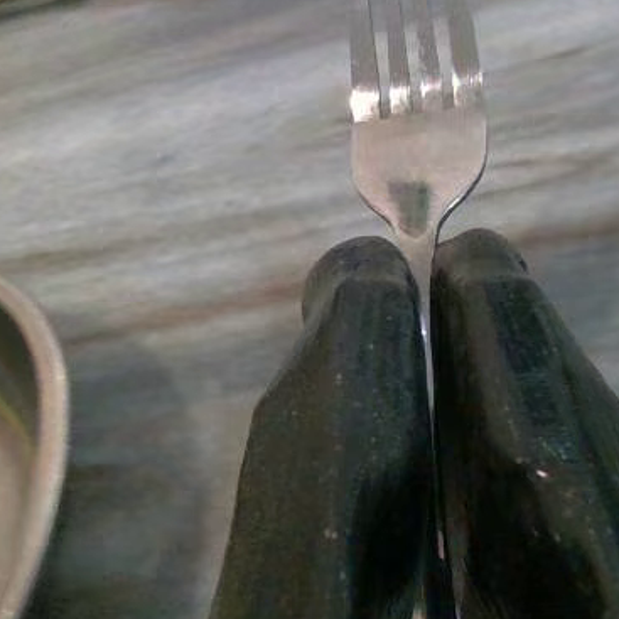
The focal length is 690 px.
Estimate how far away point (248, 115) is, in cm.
23.9
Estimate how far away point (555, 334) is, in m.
0.071
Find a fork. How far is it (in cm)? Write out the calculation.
Pixel: (419, 125)
Opposite edges: (355, 178), (480, 174)
Apparent span = √((480 - 355)² + (178 - 174)²) = 125 px
Actual span ≈ 2.1 cm
Depth = focal length · actual span / apparent span = 690 · 2.1 / 125 = 11.6 cm
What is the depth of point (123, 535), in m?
0.131
